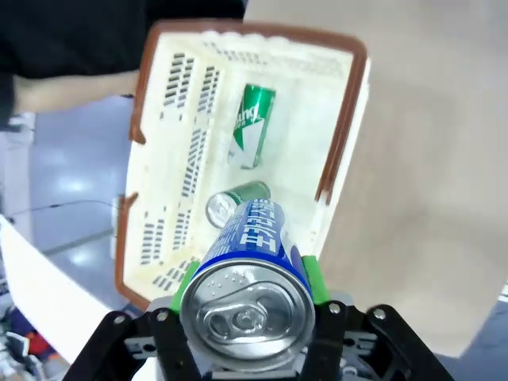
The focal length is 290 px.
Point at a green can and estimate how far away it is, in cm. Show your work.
Position in the image: (252, 118)
Opposite edges: (241, 166), (261, 87)
Size in the image = sqrt((261 - 241)**2 + (166 - 87)**2) = 81 px
Real size ~ 12.8 cm
Distance from the camera = focal length * real size / size in the image = 290 * 12.8 / 81 = 45.8 cm
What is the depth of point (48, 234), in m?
2.41
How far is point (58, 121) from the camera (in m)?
2.07
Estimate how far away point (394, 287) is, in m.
0.43
